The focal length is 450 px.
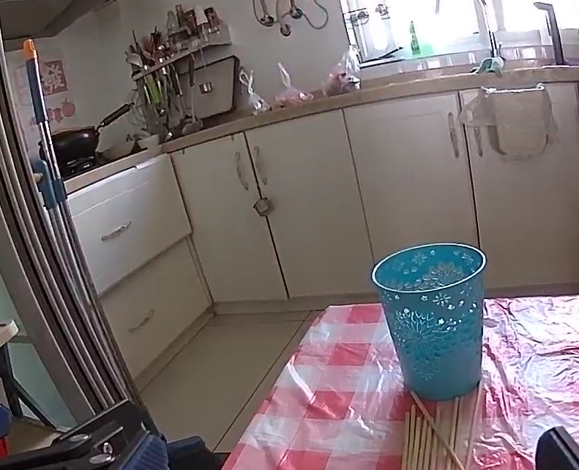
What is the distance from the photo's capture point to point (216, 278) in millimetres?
1868

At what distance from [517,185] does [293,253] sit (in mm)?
831

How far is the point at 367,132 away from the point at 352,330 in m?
0.87

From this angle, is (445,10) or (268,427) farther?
(445,10)

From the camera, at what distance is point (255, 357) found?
60.94 inches

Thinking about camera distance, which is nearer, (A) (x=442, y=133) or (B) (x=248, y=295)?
(A) (x=442, y=133)

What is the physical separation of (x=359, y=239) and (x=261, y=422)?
108.2cm

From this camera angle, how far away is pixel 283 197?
161.2 cm

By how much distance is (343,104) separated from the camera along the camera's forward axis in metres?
1.41

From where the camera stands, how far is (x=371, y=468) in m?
0.42

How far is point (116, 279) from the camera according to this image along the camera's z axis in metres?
1.42

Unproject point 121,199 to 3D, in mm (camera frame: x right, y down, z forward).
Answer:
(-575, -137, 1472)

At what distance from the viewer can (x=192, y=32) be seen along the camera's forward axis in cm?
198.3

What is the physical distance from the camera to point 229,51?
2.05 metres

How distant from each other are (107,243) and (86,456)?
4.518ft

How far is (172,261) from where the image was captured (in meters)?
1.72

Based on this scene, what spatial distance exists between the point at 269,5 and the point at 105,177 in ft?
3.60

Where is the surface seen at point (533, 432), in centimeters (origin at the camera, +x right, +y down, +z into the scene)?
(25.7, 20.5, 39.3)

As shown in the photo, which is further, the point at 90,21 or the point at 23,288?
the point at 90,21

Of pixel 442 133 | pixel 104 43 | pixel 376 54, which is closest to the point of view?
pixel 442 133

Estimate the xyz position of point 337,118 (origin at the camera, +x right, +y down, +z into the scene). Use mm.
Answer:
(149, -386, 1438)

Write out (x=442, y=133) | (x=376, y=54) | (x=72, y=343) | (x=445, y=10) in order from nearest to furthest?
(x=72, y=343), (x=442, y=133), (x=445, y=10), (x=376, y=54)

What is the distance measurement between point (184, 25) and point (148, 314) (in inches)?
54.17
